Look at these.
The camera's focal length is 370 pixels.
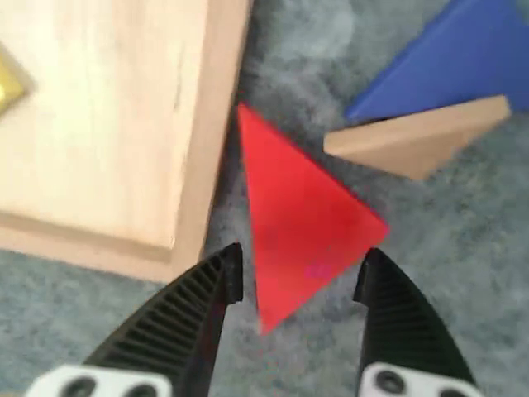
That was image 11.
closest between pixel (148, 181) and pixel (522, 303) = Pixel (148, 181)
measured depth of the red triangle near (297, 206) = 13.3 cm
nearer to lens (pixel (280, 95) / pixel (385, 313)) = Pixel (385, 313)
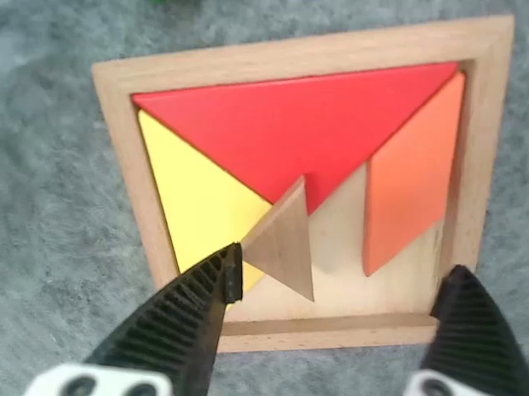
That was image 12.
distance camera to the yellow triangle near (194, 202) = 13.9 cm
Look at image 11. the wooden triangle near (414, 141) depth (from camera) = 11.4 cm
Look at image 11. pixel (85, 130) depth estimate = 12.8 cm
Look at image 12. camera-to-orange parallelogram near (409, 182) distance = 13.2 cm
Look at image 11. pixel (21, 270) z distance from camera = 15.7 cm
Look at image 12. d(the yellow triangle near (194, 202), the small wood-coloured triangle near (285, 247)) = 3.8 cm
